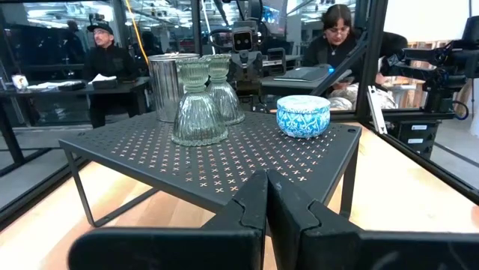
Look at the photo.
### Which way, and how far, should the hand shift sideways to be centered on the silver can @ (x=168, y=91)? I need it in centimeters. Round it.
Left by 12 cm

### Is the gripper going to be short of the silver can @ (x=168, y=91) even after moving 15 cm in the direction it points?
Yes

